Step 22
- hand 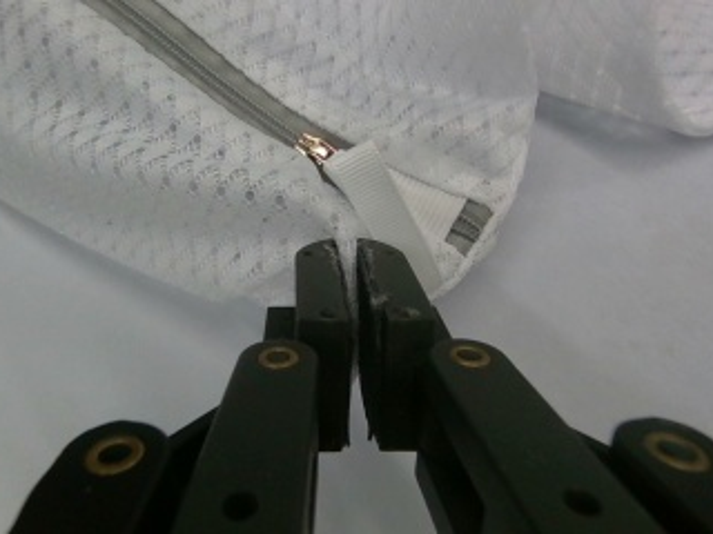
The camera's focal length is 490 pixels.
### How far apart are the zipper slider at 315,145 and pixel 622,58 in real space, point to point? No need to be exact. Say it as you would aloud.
Nine centimetres

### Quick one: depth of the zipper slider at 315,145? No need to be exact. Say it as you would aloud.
Thirteen centimetres

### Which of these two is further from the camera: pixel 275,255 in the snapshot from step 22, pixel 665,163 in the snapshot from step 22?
Pixel 665,163 in the snapshot from step 22

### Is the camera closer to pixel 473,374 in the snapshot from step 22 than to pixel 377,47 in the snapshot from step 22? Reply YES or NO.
YES

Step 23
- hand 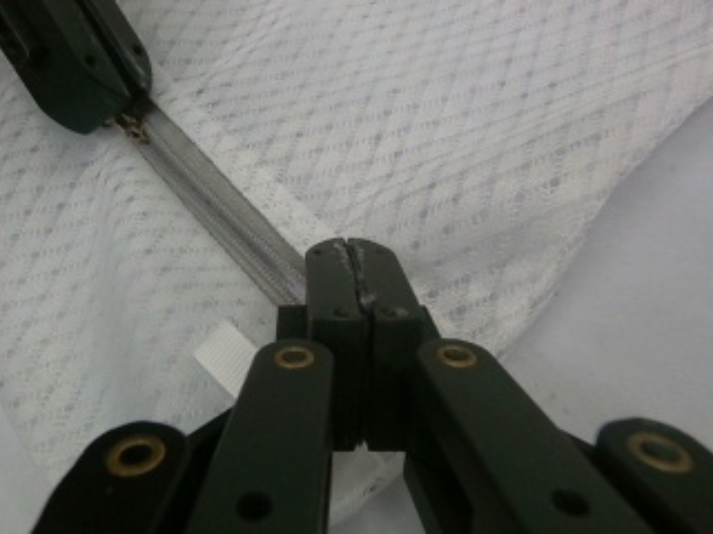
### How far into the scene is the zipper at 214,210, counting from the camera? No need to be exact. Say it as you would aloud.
Twelve centimetres

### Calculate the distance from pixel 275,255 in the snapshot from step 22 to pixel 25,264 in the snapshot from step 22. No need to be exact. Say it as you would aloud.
Nine centimetres

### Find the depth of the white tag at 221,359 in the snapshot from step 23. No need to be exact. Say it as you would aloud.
Eight centimetres

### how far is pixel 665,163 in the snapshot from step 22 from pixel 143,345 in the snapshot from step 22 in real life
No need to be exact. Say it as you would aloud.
Fifteen centimetres

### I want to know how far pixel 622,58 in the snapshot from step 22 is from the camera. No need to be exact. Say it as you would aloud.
Fourteen centimetres

